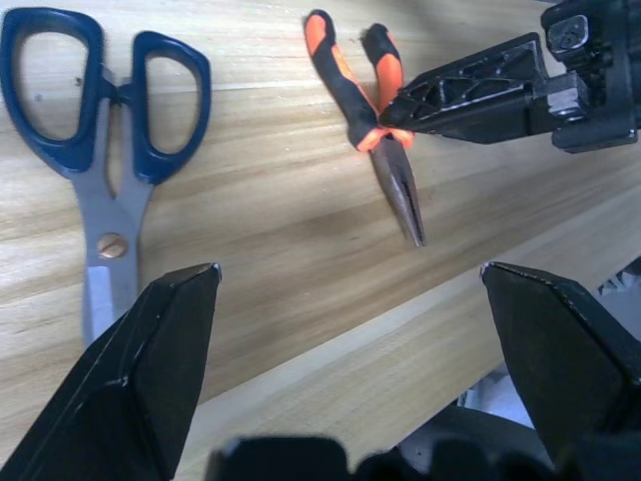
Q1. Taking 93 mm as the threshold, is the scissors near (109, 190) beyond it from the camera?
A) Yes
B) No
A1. A) Yes

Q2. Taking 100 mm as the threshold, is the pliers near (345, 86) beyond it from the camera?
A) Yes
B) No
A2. A) Yes

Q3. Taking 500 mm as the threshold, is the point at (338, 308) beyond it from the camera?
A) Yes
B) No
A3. B) No

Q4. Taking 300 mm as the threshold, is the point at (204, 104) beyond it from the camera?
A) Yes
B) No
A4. B) No

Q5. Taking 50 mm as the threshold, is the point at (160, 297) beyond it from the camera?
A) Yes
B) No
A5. A) Yes

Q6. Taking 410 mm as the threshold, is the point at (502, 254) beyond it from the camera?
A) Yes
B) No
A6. B) No

